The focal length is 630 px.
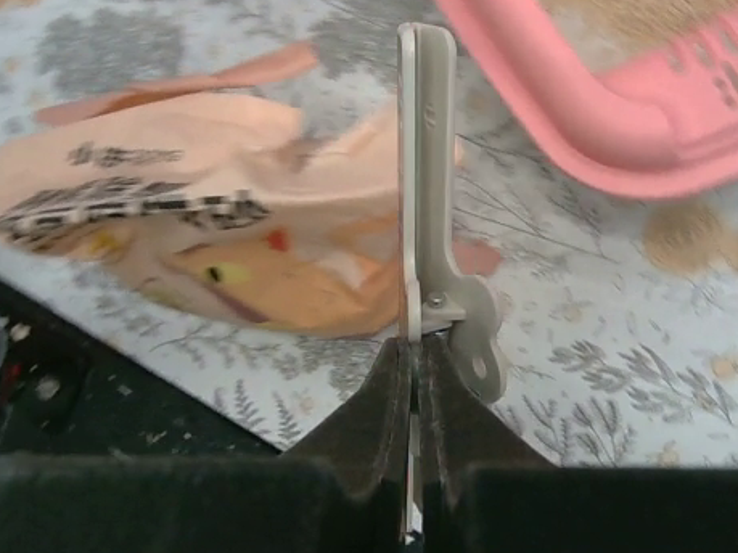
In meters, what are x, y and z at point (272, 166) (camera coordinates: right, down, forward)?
(-0.040, -0.047, 0.272)

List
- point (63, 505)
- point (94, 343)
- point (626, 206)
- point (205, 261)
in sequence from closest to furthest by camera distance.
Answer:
1. point (63, 505)
2. point (205, 261)
3. point (626, 206)
4. point (94, 343)

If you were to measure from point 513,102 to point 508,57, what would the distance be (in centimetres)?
2.2

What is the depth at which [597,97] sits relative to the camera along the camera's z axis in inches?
11.03

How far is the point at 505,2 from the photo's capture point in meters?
0.286

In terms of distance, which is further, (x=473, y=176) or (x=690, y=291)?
(x=473, y=176)

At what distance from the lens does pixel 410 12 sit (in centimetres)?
42.8

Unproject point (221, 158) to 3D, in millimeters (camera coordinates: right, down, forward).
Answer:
(-71, -57, 312)

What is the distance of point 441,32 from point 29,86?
0.537 metres

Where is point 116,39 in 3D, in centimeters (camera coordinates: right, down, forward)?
(-20.5, -19.4, 52.9)

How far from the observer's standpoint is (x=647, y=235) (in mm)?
361

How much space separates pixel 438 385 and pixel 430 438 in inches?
0.85

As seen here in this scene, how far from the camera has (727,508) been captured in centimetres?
3.1

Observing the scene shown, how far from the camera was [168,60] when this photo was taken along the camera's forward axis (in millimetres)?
507

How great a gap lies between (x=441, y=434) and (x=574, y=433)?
31.4 centimetres

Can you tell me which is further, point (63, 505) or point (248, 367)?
point (248, 367)

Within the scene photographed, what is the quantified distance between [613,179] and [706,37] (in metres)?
0.077

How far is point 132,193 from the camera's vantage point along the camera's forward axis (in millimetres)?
288

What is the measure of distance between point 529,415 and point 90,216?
0.867ft

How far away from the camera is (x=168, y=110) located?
1.106 feet

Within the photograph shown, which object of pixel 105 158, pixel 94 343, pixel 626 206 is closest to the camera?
pixel 105 158

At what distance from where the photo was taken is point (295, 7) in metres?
0.465

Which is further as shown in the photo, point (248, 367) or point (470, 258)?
point (248, 367)
